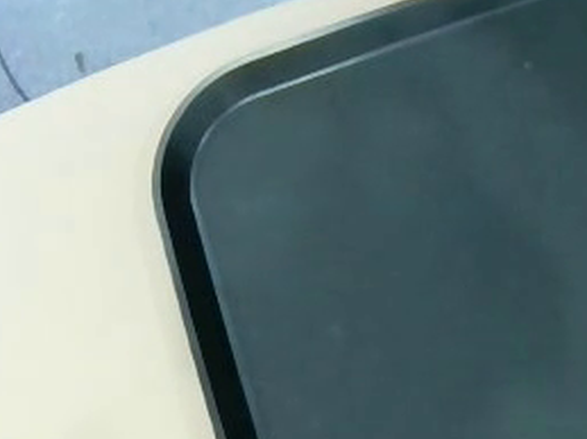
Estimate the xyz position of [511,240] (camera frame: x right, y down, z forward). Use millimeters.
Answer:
(90, 9, 332)

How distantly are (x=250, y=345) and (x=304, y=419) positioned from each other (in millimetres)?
39

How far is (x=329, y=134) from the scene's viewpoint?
36.4 centimetres

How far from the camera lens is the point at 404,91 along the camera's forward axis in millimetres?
364

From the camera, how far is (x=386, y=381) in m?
0.32

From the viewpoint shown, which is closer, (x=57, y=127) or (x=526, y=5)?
(x=526, y=5)

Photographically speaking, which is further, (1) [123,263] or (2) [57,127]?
(2) [57,127]

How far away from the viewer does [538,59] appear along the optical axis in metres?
0.36

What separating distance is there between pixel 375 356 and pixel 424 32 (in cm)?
15.1

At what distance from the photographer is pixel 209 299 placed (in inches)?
13.65

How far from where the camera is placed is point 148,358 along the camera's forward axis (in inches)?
13.87

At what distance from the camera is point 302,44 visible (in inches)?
14.54

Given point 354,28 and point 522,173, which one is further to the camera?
point 354,28

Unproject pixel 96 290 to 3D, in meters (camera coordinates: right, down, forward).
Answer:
(-0.091, 0.032, 0.368)

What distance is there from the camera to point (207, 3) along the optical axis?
1468 mm

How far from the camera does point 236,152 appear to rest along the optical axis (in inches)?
14.59

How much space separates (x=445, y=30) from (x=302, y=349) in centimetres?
16.0

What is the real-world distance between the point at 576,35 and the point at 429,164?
9.4 centimetres

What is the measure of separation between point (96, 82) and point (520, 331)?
238mm

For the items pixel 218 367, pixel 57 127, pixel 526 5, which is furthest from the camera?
pixel 57 127

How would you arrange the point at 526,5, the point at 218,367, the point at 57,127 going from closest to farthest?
the point at 218,367 < the point at 526,5 < the point at 57,127

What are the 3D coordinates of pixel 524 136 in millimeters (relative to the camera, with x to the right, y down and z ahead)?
(100, -37, 346)

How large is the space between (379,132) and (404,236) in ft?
0.16
